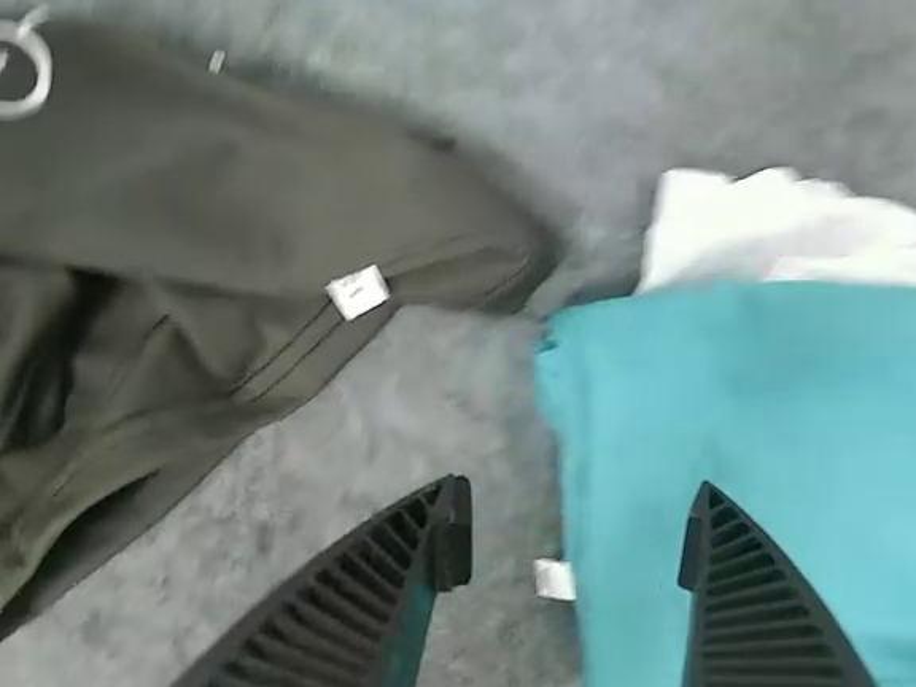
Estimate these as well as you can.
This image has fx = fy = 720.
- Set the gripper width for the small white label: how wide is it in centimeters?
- 1.8 cm
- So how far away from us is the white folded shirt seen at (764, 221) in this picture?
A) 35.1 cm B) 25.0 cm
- B
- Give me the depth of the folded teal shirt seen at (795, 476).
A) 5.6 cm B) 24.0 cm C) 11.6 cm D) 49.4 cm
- B
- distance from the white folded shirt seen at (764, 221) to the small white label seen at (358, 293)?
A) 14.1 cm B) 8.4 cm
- A
